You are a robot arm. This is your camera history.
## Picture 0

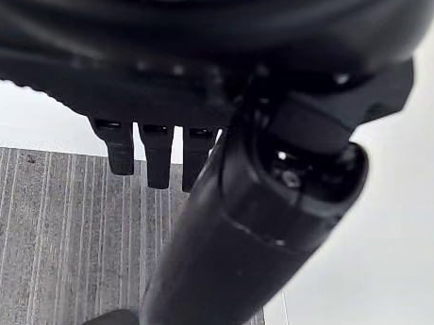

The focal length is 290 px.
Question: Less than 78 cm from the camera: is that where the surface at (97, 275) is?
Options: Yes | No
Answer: Yes

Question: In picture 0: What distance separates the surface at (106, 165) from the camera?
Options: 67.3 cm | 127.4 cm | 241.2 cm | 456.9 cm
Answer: 67.3 cm

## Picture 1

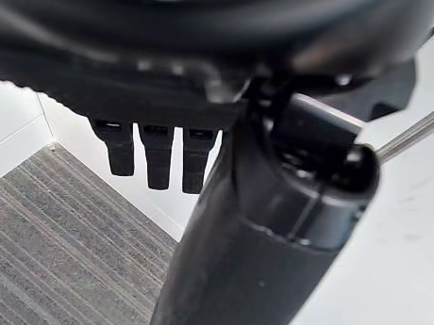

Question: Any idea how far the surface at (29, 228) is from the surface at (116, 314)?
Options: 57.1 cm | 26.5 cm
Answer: 26.5 cm

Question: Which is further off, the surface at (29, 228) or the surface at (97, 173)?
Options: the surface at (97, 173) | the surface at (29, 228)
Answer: the surface at (97, 173)

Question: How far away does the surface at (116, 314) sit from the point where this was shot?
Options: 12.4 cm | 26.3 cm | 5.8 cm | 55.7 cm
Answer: 55.7 cm

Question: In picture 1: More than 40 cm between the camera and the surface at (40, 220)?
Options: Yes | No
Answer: Yes

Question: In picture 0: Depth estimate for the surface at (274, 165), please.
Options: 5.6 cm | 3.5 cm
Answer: 5.6 cm

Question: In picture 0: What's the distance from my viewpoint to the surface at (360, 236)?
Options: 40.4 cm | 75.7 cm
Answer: 40.4 cm

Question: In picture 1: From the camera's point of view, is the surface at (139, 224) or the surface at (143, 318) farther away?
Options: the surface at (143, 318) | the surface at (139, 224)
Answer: the surface at (139, 224)

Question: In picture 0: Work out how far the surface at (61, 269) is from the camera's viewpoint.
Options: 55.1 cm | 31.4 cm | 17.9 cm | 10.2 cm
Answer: 55.1 cm

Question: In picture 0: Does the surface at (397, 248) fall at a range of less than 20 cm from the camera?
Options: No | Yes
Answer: No

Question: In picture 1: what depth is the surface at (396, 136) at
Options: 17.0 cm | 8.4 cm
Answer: 17.0 cm

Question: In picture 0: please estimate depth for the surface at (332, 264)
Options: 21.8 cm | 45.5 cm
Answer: 45.5 cm

